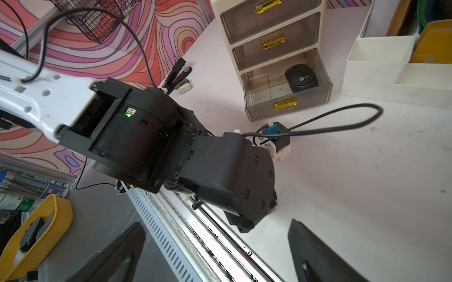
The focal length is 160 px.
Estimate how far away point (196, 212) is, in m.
0.399
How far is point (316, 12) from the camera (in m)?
0.320
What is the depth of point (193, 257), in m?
0.350
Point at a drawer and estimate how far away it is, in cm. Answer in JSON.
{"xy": [294, 37], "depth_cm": 37.8}
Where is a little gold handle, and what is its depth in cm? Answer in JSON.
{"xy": [270, 43], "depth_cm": 38.4}
